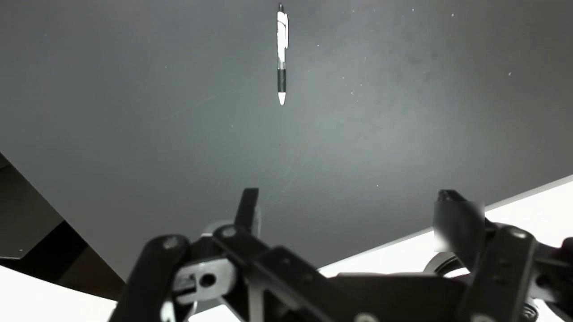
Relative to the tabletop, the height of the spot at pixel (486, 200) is 0.0 inches.
